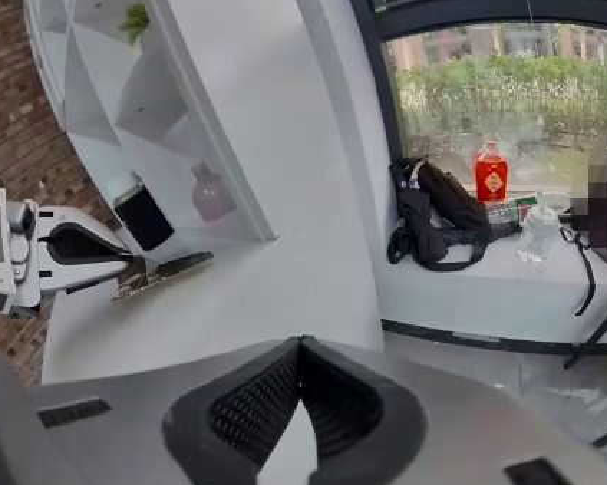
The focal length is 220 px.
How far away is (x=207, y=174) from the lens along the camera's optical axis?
0.33m

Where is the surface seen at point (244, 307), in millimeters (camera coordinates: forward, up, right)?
(214, -67, -60)

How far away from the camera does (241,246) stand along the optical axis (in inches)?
10.24

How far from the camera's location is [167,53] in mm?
138

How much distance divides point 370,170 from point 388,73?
0.31m

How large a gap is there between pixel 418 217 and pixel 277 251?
1.600 feet

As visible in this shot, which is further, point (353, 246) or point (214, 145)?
point (353, 246)

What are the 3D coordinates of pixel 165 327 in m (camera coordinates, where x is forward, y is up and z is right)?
(0.189, -0.086, -0.136)

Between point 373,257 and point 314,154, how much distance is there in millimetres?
406

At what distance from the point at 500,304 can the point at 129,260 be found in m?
0.82

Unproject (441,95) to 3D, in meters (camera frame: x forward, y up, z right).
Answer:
(0.520, 0.453, 0.429)

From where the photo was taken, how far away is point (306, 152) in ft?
0.92

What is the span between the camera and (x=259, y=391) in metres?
0.07

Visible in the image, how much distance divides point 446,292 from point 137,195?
793 millimetres

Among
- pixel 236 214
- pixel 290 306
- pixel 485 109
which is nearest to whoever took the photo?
pixel 290 306

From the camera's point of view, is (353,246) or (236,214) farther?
(353,246)

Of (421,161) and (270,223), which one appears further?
(421,161)

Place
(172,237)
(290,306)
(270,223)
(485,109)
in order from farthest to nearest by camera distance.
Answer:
(485,109) > (172,237) > (290,306) > (270,223)

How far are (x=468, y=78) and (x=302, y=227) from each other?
0.70 meters

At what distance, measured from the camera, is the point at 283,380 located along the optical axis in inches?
3.58

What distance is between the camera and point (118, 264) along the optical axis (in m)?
0.19

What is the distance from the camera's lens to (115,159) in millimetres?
668

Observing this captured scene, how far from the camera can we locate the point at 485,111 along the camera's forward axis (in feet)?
1.60
